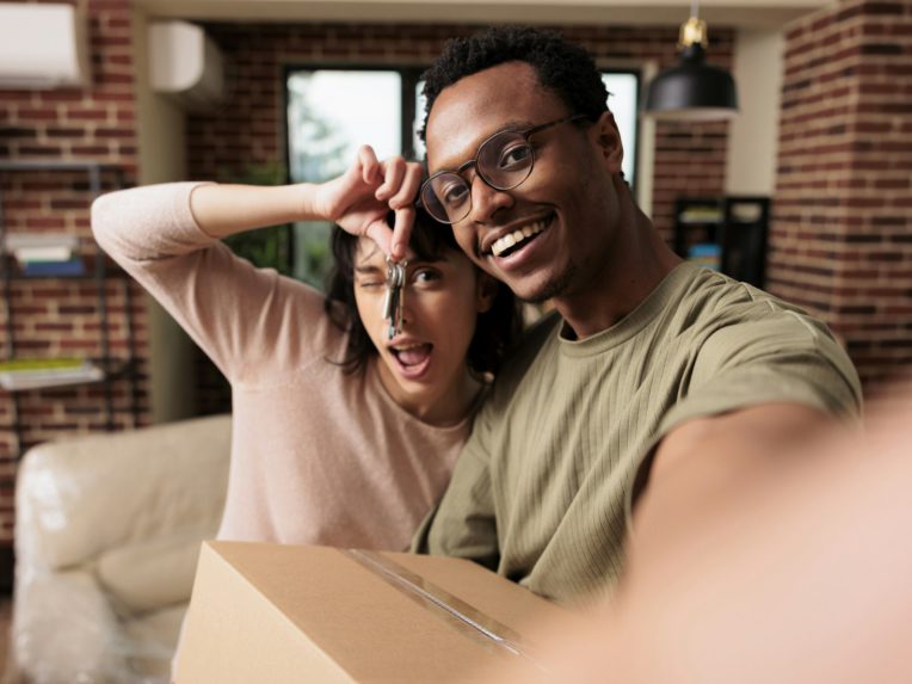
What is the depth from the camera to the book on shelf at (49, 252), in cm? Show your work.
Edges: (4, 246), (79, 246)
Actual span across the line of sight ≈ 30.2 cm
Apparent span = 79 - 4 = 75 px
Focal length ≈ 770 px
Depth = focal length × actual span / apparent span = 770 × 30.2 / 75 = 310.1 cm
